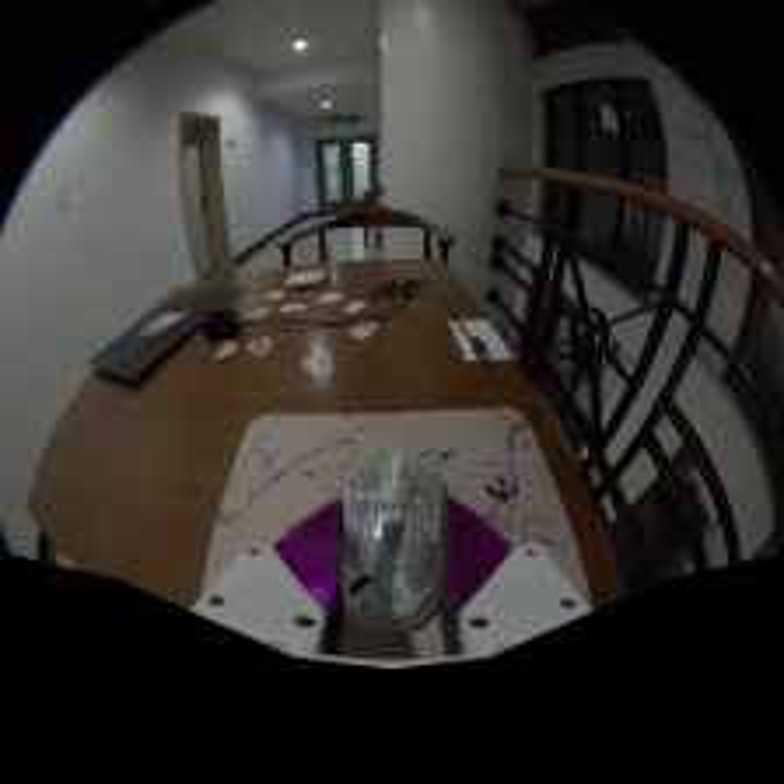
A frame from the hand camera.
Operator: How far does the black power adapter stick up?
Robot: Approx. 0.028 m
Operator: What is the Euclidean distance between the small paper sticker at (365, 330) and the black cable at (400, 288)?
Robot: Approx. 0.155 m
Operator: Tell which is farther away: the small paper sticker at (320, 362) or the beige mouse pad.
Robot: The small paper sticker
